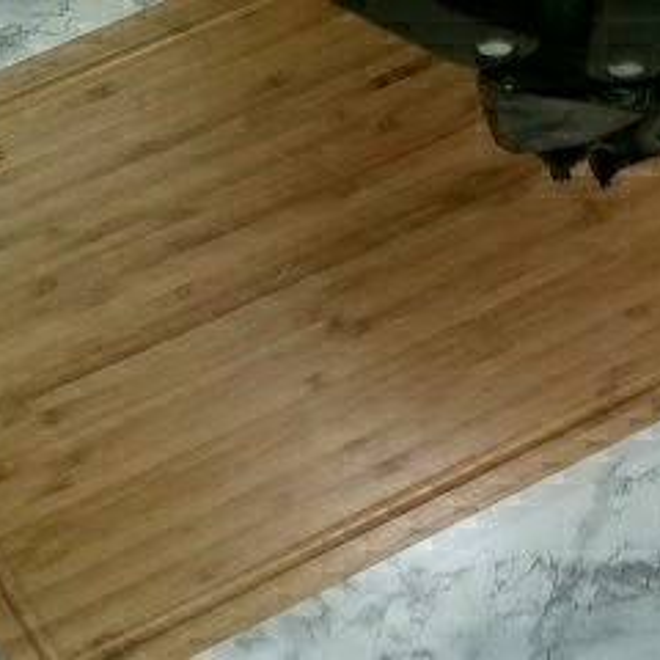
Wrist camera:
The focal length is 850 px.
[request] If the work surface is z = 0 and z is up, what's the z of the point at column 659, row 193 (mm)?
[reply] Approx. 17 millimetres.
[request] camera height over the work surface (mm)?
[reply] Approx. 416 millimetres.
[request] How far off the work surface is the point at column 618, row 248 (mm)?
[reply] Approx. 16 millimetres.
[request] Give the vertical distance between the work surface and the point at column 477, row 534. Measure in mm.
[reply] Approx. 0 millimetres.
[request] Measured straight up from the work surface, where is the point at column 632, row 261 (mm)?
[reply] Approx. 16 millimetres.
